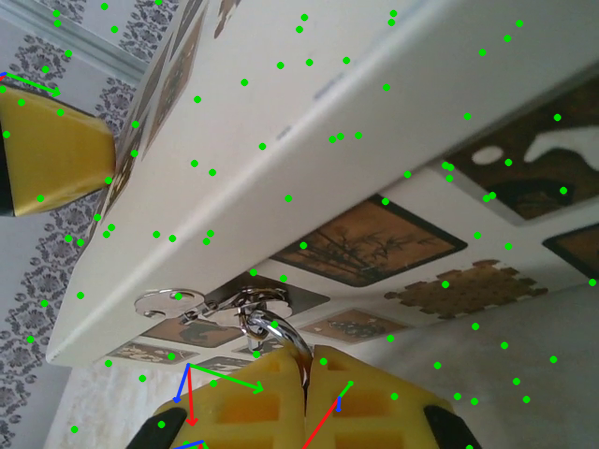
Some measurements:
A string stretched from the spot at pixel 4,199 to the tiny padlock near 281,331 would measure 16 centimeters.
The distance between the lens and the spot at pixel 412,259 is 7 centimeters.
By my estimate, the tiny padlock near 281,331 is 9 centimeters from the camera.
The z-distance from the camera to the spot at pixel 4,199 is 17 centimeters.
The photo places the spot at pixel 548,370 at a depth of 8 centimeters.
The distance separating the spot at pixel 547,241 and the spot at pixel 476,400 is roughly 5 centimeters.
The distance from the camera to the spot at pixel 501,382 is 9 centimeters.
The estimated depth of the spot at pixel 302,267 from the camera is 7 centimeters.
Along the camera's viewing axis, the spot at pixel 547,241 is 6 centimeters out.
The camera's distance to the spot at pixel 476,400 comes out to 9 centimeters.
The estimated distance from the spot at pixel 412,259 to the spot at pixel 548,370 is 5 centimeters.
